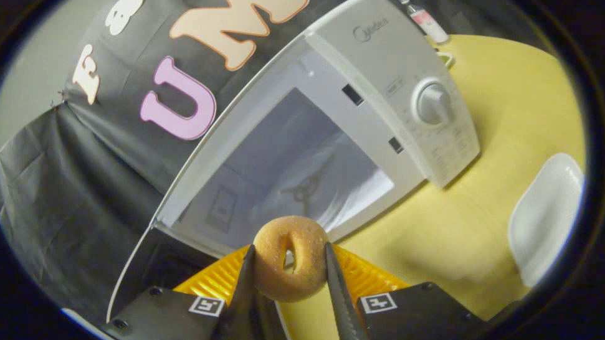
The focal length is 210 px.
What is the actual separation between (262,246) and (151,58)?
734mm

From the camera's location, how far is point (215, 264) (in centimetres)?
10.6

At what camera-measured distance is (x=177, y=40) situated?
0.400 meters

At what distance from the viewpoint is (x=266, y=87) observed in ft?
0.513

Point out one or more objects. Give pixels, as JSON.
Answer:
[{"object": "white plate", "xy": [546, 215]}, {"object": "brown ring doughnut", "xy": [290, 259]}, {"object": "table", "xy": [480, 185]}]

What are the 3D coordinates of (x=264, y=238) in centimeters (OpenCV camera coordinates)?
(-2.7, 5.6, 13.5)

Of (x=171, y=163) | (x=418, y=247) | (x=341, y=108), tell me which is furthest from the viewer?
(x=171, y=163)

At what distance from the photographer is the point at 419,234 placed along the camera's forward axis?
8.67 inches

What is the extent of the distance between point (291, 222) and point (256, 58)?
1.804ft

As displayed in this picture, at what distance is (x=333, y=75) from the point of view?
151 mm

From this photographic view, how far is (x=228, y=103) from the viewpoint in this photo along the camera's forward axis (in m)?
0.556

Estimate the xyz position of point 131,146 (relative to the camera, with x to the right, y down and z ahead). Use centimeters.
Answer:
(-67.3, -9.9, 56.5)

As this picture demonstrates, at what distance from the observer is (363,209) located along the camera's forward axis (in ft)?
0.852

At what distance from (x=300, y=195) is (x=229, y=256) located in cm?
25.9

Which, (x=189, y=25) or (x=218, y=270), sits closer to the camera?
(x=218, y=270)

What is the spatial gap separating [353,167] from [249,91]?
22.7cm

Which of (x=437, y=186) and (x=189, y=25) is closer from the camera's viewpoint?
(x=437, y=186)

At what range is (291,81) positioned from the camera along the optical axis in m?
0.155
